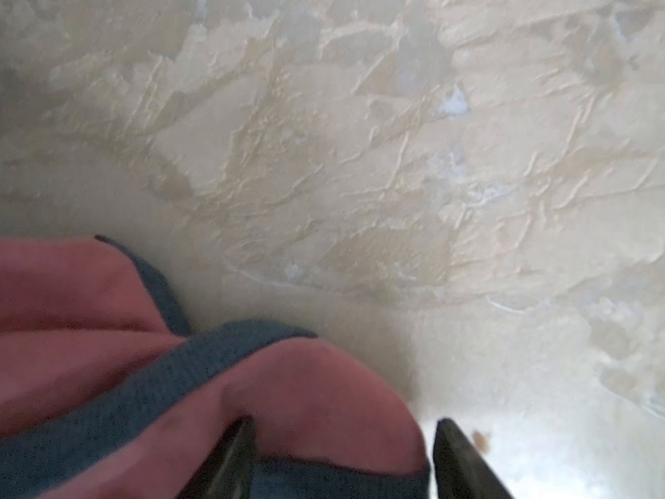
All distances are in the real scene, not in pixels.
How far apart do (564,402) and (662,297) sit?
40 mm

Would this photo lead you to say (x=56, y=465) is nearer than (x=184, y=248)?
Yes

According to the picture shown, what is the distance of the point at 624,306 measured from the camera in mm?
99

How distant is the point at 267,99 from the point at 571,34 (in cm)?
9.0

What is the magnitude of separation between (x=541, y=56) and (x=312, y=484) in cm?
12.8

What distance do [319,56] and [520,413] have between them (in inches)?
4.72

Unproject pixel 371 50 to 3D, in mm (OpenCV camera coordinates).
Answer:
(12, -56, 103)

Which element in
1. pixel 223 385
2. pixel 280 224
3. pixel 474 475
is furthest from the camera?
pixel 280 224

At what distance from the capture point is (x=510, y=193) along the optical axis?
10.1 centimetres

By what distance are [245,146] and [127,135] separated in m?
0.040

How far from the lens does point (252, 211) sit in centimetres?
11.2

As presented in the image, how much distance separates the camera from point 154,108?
11.4 cm

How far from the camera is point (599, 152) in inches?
3.79

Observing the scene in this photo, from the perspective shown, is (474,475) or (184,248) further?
(184,248)

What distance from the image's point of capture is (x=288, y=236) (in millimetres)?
111

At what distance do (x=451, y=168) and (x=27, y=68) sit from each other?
144mm

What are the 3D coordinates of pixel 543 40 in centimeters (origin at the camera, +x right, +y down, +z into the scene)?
(6.1, -5.6, 9.6)

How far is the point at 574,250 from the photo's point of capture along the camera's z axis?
3.91 inches

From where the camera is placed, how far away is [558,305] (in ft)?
0.332

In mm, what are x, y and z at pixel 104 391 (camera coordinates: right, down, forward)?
(-59, 35, 94)

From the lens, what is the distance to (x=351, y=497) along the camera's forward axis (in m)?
0.089

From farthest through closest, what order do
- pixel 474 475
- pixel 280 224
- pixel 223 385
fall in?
1. pixel 280 224
2. pixel 223 385
3. pixel 474 475

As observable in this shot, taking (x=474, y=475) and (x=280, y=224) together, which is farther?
(x=280, y=224)
